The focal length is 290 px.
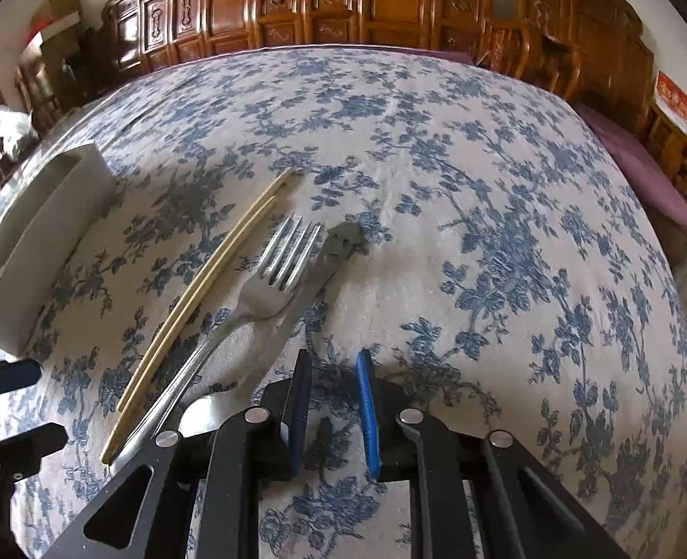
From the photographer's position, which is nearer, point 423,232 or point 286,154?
point 423,232

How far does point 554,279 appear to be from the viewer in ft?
0.488

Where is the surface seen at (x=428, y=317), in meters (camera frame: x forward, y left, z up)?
(0.139, -0.041, -0.019)

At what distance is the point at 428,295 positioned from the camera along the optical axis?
0.145 meters

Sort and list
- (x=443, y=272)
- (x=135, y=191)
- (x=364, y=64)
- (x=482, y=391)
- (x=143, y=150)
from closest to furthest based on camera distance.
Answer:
(x=482, y=391) → (x=443, y=272) → (x=135, y=191) → (x=143, y=150) → (x=364, y=64)

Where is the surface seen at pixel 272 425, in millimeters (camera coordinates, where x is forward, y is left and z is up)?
(75, 20, -42)

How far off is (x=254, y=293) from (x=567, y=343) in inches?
6.90

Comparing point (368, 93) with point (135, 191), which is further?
point (368, 93)

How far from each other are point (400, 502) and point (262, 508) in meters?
0.058

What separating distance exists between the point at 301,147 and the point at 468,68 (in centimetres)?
39.2

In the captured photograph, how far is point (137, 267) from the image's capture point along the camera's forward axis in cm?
16.0

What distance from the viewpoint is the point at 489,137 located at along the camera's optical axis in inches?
9.26

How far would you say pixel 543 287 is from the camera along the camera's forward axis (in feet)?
0.479

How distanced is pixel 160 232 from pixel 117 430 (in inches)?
5.27

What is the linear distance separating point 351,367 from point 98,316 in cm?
16.4

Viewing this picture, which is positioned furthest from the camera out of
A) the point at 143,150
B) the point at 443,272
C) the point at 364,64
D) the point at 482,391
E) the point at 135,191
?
the point at 364,64

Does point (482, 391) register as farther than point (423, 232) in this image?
No

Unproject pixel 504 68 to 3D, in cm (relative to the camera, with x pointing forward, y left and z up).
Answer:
(51.5, -41.2, 53.7)

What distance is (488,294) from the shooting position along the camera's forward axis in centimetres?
14.5

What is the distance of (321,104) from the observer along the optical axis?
267 mm

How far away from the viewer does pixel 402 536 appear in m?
0.084

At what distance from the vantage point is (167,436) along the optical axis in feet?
0.204

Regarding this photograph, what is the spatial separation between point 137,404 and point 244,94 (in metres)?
0.352
